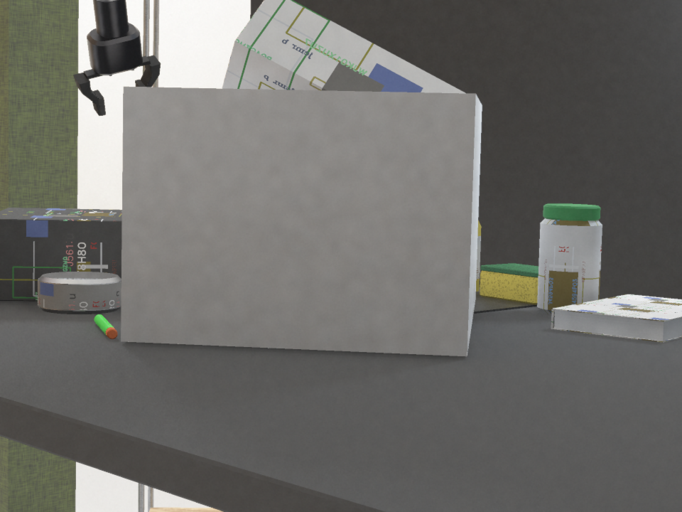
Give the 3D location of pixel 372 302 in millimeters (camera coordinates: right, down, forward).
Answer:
(27, 39, 1127)

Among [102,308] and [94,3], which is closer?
[102,308]

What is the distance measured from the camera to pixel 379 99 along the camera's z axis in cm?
111.1

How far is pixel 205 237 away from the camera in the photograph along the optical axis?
113.9 cm

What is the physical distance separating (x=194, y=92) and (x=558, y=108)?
0.883 meters

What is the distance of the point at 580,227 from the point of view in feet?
4.563

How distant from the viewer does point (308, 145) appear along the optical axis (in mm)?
1122

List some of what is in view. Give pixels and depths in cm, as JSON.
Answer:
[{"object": "box", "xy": [55, 246], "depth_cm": 140.6}, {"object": "sponge", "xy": [510, 282], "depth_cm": 150.7}]

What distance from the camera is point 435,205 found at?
1113 millimetres

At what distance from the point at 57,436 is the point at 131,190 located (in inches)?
12.87

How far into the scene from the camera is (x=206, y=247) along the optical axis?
1.140 metres

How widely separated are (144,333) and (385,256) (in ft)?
0.723

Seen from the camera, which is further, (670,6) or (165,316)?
(670,6)

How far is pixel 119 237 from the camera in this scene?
1.412 meters

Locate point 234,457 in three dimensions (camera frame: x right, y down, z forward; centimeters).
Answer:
(-6.1, 11.6, 76.4)

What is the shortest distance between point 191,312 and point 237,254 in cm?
6.5

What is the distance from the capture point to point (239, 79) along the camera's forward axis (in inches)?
46.28
